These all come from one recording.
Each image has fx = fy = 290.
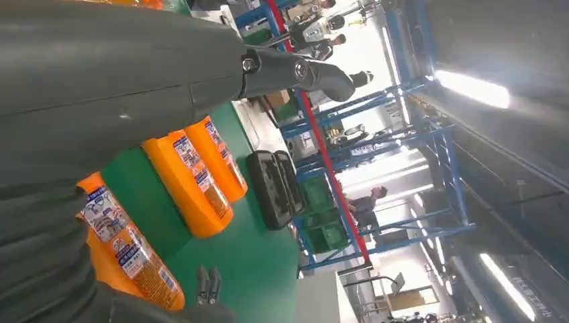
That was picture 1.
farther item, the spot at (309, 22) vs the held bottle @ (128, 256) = the spot at (309, 22)
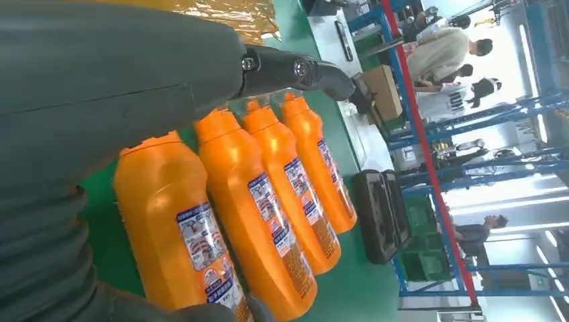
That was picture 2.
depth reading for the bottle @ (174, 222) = 23.1 cm
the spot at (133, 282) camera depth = 24.8 cm
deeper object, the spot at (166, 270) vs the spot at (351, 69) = the spot at (351, 69)
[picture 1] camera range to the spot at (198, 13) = 90.3 cm
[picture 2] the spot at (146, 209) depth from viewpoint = 22.3 cm
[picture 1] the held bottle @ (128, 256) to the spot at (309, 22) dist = 338.2 cm
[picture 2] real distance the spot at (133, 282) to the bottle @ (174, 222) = 7.3 cm
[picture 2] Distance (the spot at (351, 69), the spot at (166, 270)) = 100.2 cm
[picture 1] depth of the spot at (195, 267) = 49.7 cm
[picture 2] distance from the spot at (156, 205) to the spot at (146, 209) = 0.7 cm
